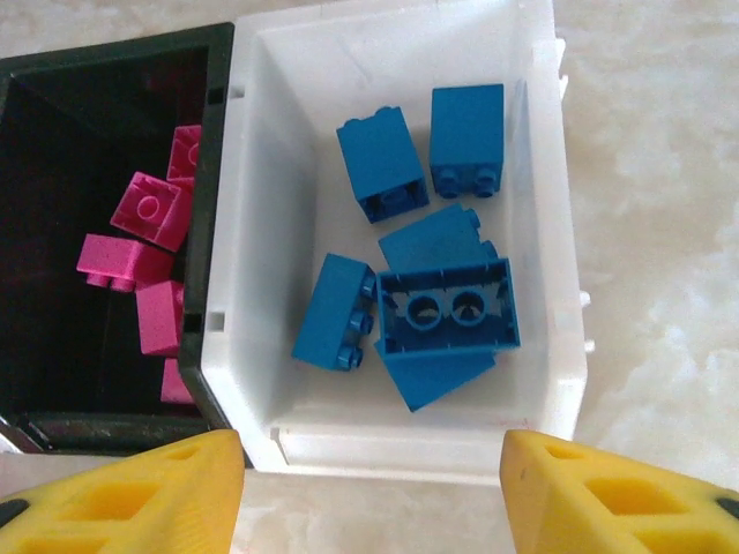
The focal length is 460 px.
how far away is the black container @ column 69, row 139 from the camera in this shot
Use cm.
Approx. 23.2 cm
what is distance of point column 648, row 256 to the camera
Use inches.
Approx. 8.0 in
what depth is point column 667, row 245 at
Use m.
Approx. 0.203 m
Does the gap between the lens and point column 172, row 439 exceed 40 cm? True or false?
False
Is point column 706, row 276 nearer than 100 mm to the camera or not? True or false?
False
